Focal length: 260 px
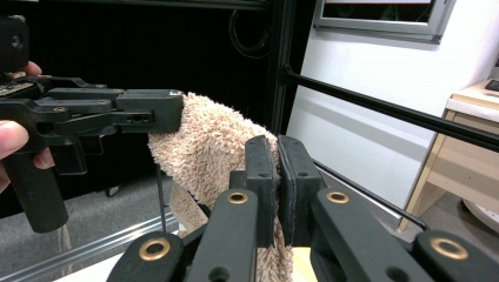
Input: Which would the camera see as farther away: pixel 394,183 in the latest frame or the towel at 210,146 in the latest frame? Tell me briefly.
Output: That would be pixel 394,183 in the latest frame.
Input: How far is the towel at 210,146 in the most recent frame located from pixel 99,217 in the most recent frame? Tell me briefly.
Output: That's roughly 1.46 metres.
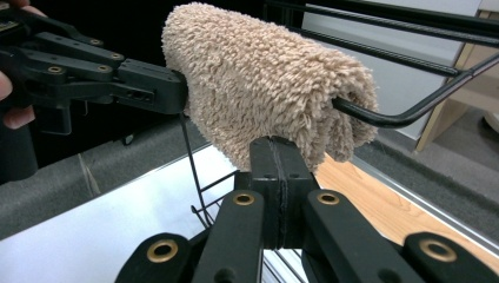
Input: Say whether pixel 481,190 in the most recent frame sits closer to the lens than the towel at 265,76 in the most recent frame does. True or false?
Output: False
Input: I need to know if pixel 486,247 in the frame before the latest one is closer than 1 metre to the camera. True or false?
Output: False
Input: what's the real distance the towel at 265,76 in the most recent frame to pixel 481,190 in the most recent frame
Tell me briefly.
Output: 1.45 metres
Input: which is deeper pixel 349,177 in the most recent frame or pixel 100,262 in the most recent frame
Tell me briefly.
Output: My answer is pixel 349,177 in the most recent frame.
